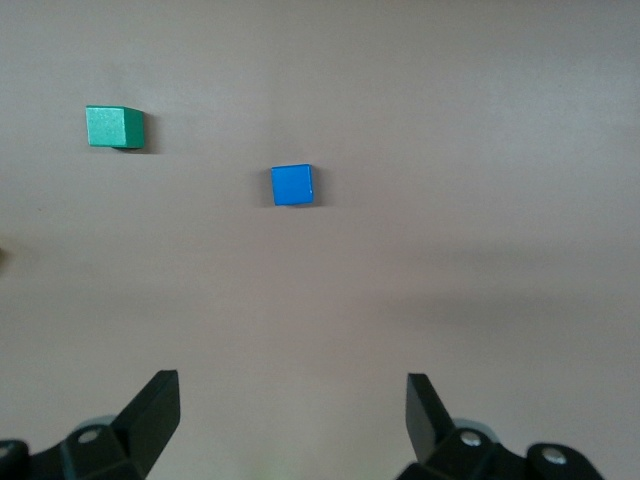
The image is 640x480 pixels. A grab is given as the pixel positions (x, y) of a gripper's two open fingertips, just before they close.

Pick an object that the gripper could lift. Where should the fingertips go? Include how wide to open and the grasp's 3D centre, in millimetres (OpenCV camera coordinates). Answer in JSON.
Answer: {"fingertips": [[102, 152], [137, 104]], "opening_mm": 82, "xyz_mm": [-271, -151, 514]}

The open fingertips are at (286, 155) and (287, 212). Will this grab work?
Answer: Yes

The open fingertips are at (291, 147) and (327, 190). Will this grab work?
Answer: No

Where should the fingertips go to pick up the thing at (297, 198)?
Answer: [[268, 185], [320, 183]]

